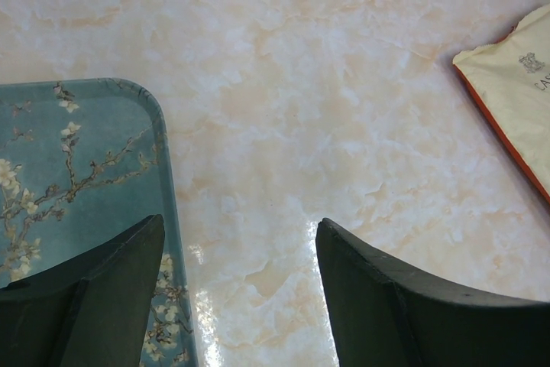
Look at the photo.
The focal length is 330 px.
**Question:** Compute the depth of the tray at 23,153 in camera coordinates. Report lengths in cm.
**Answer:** approximately 28.1 centimeters

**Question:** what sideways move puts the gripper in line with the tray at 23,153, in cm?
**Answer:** 18.4 centimeters left

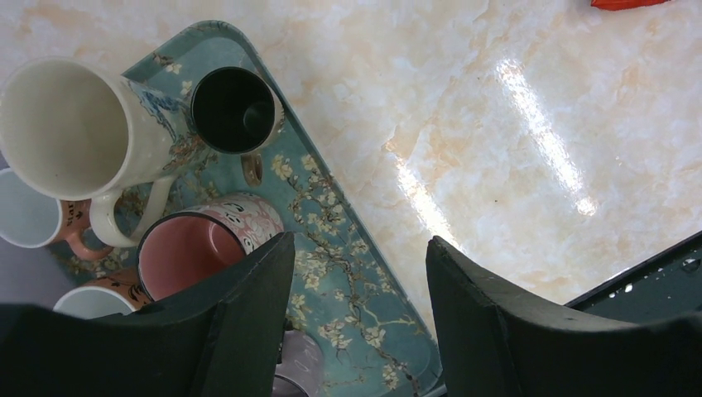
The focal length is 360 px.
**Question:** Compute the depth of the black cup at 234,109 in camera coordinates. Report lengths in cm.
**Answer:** approximately 33.0 centimeters

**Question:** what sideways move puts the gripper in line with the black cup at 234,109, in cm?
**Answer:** 11.3 centimeters left

